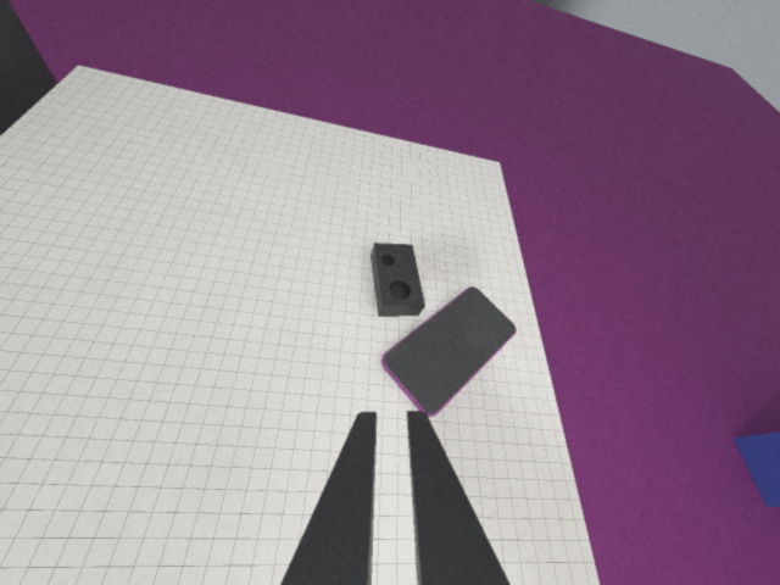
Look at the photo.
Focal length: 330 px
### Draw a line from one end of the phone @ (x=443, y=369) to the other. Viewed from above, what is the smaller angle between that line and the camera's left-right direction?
42 degrees

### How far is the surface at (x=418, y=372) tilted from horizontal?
0 degrees

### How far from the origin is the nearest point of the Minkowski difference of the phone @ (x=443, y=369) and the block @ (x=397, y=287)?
10 millimeters

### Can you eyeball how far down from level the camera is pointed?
56 degrees

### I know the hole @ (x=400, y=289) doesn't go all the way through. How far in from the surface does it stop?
13 millimeters

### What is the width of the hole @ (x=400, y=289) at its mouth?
24 millimeters

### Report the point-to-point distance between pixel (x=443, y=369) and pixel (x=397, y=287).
103 millimeters

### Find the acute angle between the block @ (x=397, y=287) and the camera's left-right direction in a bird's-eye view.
82 degrees

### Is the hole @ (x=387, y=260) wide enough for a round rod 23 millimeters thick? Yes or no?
no

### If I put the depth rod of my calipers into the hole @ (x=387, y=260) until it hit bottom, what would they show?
10 millimeters

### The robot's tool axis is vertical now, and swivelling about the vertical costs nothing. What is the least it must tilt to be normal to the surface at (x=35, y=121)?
0 degrees

